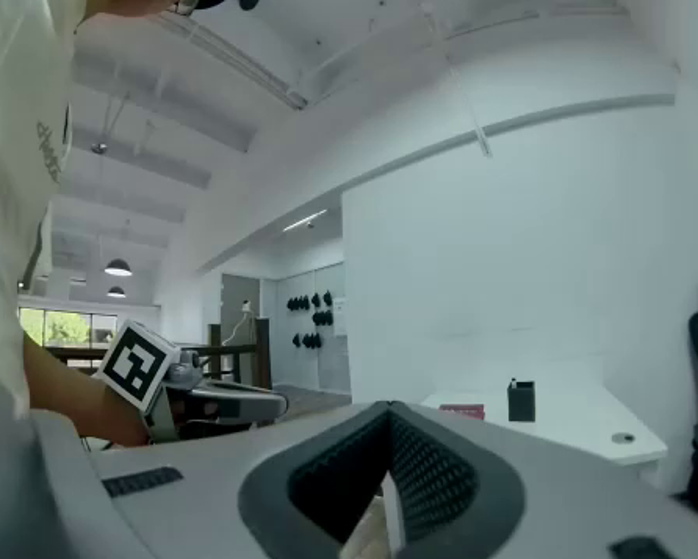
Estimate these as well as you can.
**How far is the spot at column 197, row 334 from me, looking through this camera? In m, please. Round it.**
3.85 metres

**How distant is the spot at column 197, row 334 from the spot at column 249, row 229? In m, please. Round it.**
2.63 metres

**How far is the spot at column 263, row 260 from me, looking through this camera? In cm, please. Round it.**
489 centimetres

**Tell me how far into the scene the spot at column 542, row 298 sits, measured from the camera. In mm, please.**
810 millimetres

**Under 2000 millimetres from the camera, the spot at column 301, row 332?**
No

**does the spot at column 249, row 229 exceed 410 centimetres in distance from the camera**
No

